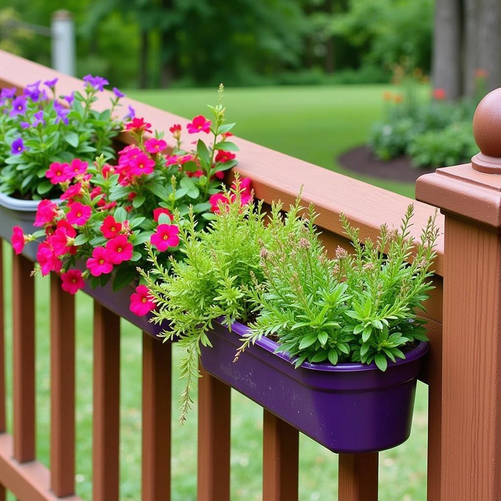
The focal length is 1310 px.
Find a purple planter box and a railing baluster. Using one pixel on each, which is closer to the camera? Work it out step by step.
Purple planter box: at (321, 393), depth ≈ 209.0 cm
Railing baluster: at (61, 389), depth ≈ 257.3 cm
Comparison: 209.0 < 257.3
Answer: purple planter box
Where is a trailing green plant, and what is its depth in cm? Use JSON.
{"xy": [207, 278], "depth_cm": 216.6}
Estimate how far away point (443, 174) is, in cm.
206.8
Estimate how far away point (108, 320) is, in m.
2.485
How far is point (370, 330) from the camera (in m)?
2.059
